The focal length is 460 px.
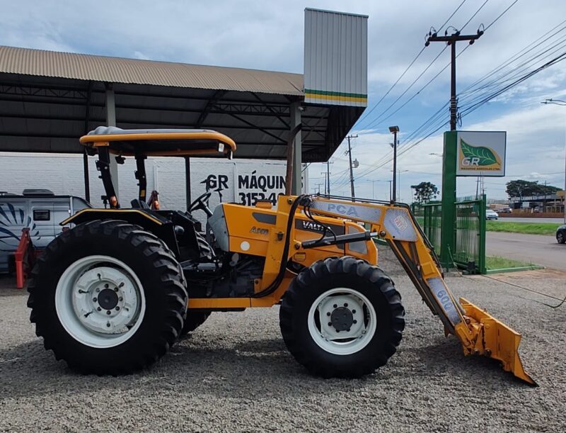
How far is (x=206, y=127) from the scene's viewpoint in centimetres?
1684

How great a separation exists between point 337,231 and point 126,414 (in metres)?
2.55

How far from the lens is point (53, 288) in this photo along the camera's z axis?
4.11 m

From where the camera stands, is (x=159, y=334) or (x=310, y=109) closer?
(x=159, y=334)

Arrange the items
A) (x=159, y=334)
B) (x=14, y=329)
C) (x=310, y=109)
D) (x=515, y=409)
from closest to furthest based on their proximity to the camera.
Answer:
(x=515, y=409)
(x=159, y=334)
(x=14, y=329)
(x=310, y=109)

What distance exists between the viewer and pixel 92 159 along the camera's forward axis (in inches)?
612

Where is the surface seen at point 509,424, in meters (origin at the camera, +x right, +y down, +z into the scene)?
(1.54, 1.42, 3.12)

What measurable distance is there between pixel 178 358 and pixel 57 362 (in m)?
1.16

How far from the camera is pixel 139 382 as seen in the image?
3873 millimetres

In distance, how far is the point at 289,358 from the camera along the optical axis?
4.53 meters

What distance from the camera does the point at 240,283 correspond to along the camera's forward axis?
15.2 feet

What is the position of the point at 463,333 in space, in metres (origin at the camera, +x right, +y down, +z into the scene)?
(1.63, 1.05, 4.13)

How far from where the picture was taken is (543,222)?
42094 millimetres

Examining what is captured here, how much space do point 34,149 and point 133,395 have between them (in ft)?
55.1

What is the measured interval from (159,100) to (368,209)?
11548 mm

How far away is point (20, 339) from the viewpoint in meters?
5.43

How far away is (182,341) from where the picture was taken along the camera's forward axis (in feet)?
16.9

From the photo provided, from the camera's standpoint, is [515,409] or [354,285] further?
[354,285]

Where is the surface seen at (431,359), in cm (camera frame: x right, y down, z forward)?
(143, 138, 441)

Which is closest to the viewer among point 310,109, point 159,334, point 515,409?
point 515,409

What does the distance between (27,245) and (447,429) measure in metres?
9.60

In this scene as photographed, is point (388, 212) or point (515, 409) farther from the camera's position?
point (388, 212)

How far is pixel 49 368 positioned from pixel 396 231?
3.52m
